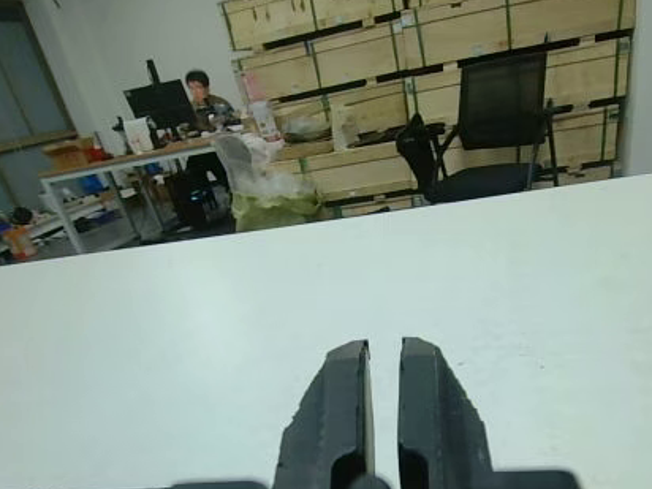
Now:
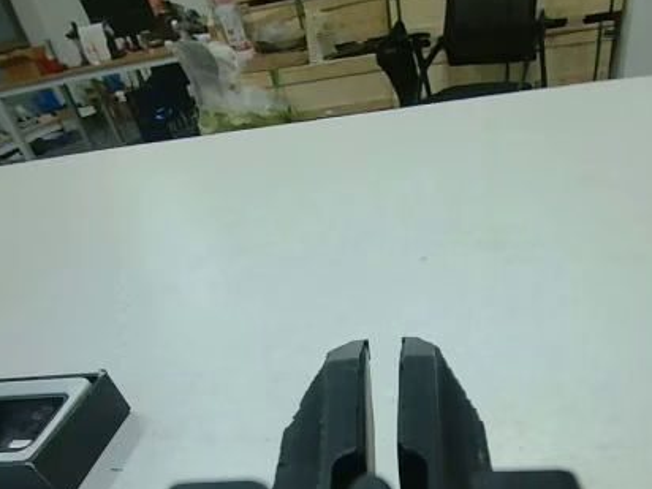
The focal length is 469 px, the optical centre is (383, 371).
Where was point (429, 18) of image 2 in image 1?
[444, 109]
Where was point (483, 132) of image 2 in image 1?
[503, 233]
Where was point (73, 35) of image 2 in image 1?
[119, 128]
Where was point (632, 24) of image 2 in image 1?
[635, 108]
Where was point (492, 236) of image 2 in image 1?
[521, 343]
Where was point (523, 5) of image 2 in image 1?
[531, 95]
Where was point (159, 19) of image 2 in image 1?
[197, 114]
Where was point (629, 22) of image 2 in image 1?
[632, 106]
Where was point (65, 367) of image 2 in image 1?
[135, 477]
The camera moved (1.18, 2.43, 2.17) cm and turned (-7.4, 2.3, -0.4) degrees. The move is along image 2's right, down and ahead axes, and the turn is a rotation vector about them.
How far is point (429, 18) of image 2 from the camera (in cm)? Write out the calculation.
Match in image 1: (444, 109)
Lens distortion: small
With the camera's turn undone = (444, 109) rotated by (7.4, -2.3, 0.4) degrees = (432, 25)
Disparity in y = 25 − 18 = 7 px, too small to triangulate
Estimated depth ≈ 225.0 cm
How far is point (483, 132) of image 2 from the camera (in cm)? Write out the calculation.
Match in image 1: (503, 233)
Lens distortion: small
With the camera's turn undone = (503, 233) rotated by (7.4, -2.3, 0.4) degrees = (490, 167)
Disparity in y = 167 − 132 = 35 px
Pixels from centre = 167 − 371 = -204 px
Depth = (focal length × move down − pixels from centre × move ahead) / disparity = (469 × 2.43 − (-204) × 2.17) / 35 = (1139.67 − (-442.68)) / 35 = 1582.35 / 35 = 45.2 cm
